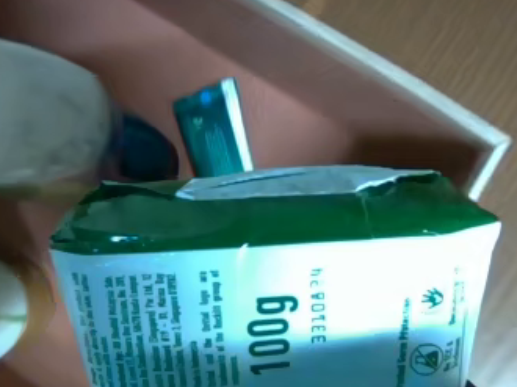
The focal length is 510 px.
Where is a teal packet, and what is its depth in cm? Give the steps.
Pixel: (273, 289)
Opposite edges: (73, 326), (474, 328)
Apparent span = sqrt((474 - 73)^2 + (328 - 326)^2) = 401 px
True span ≈ 4.8 cm
Depth = focal length * true span / apparent span = 510 * 4.8 / 401 = 6.1 cm
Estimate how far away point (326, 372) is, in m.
0.062
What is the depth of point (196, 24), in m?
0.231
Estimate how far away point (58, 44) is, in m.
0.264
